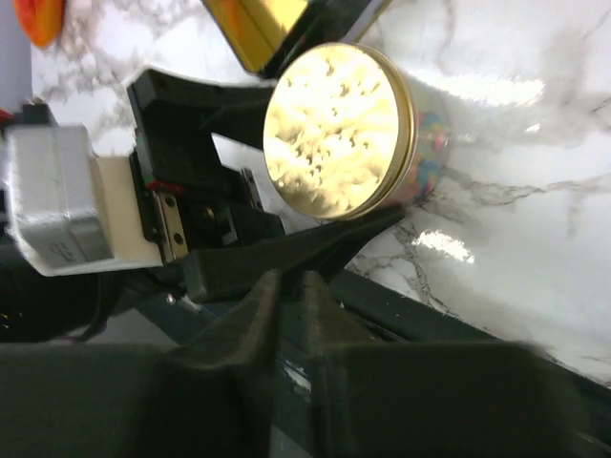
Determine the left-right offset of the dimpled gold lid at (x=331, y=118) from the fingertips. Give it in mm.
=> right 18
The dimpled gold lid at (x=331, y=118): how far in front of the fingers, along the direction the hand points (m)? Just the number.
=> 0.072
